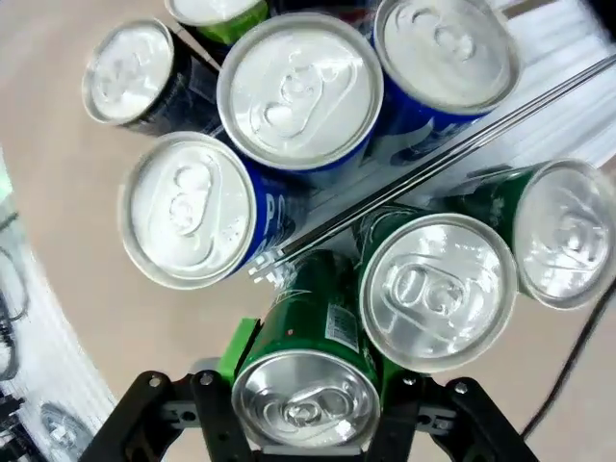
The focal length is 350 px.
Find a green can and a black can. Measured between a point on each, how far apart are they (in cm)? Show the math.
Green can: at (306, 384), depth ≈ 9.5 cm
Black can: at (148, 84), depth ≈ 12.3 cm
Difference across the image ≈ 12.4 cm
Depth difference = 12.3 - 9.5 = 2.8 cm
Straight-line distance = sqrt(difference across the image^2 + depth difference^2) = sqrt(12.4^2 + 2.8^2) = 12.7 cm
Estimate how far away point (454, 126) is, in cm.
11.3
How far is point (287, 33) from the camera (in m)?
0.098
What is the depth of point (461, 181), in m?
0.224
